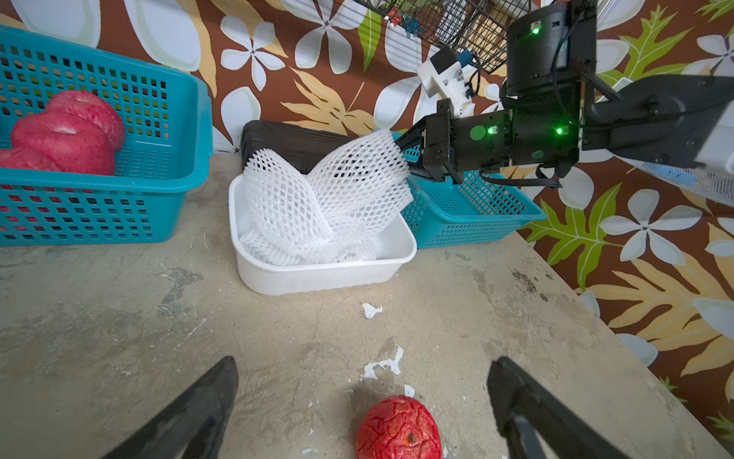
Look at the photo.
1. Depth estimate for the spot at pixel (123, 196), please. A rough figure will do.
Around 226 millimetres
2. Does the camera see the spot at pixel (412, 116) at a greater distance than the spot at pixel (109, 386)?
Yep
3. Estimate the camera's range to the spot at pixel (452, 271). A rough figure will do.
Around 474 millimetres
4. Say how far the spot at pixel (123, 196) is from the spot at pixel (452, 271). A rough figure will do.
Around 459 millimetres
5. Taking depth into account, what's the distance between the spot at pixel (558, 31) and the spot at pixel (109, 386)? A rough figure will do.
Around 452 millimetres
